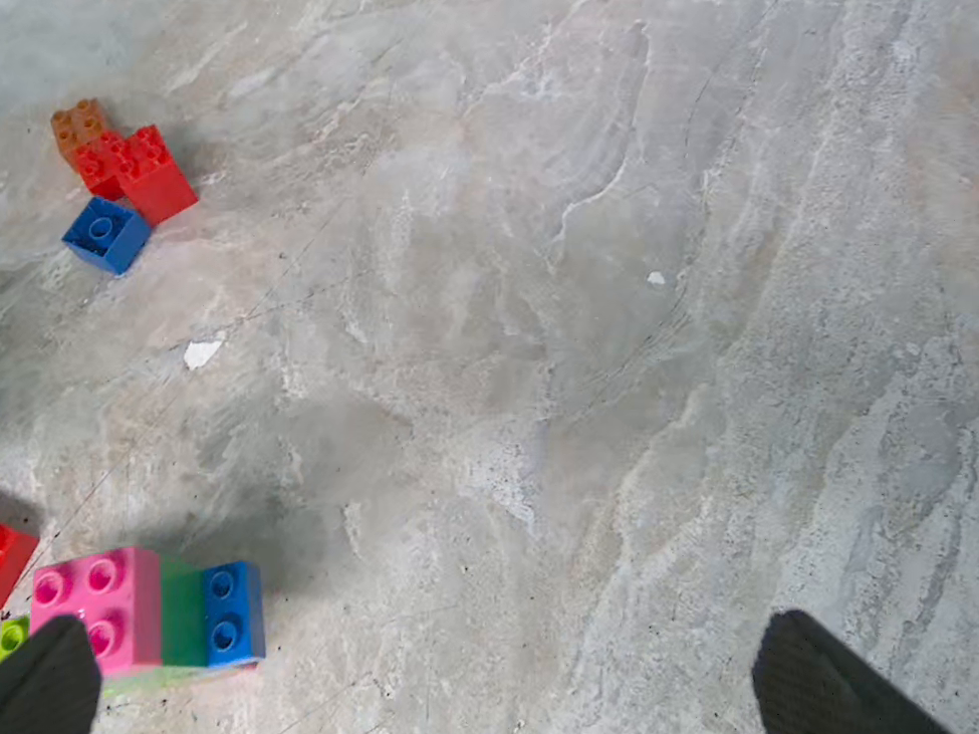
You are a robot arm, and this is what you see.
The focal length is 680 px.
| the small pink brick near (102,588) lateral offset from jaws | Left 10cm. |
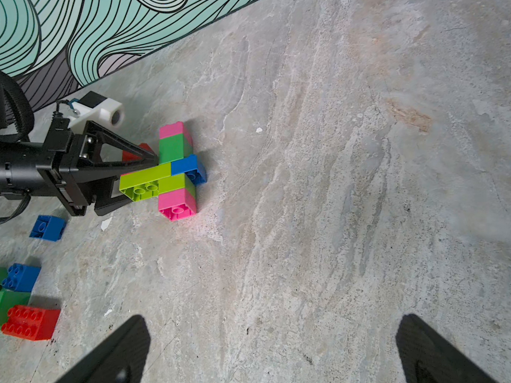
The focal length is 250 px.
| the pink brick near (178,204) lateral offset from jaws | Left 10cm. |
